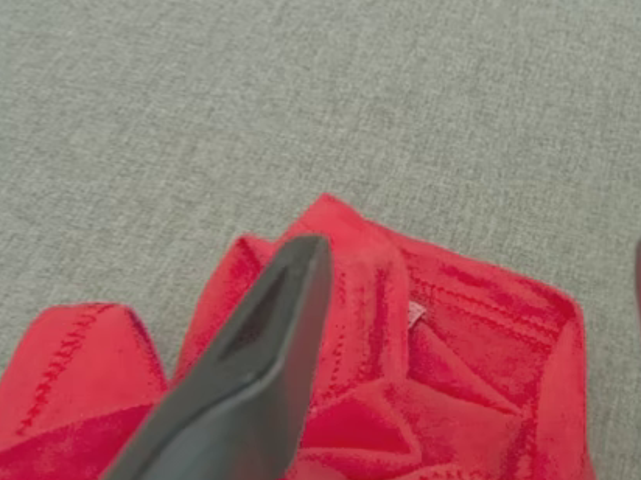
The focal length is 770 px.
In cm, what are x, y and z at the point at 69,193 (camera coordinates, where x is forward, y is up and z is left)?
(24.3, 1.4, 7.4)

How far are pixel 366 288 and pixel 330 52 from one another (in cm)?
11.5

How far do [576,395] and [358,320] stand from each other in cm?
5.5

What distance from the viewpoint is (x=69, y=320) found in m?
0.171

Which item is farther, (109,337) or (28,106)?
(28,106)

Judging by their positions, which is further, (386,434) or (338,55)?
(338,55)

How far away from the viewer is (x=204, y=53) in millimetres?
267

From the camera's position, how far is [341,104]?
24.7 cm

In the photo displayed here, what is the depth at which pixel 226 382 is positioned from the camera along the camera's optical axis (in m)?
0.081

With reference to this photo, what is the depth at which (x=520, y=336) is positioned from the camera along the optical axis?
0.196 metres

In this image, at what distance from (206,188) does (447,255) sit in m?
0.076

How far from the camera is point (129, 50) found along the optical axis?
274mm

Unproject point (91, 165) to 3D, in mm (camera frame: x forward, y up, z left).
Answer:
(248, 23, 69)

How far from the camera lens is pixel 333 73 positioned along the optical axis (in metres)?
0.254

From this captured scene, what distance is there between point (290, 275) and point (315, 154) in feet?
0.473

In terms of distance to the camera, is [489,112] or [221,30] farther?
[221,30]

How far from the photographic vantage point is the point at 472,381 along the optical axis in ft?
0.586

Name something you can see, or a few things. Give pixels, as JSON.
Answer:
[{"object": "red folds", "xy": [427, 462]}]
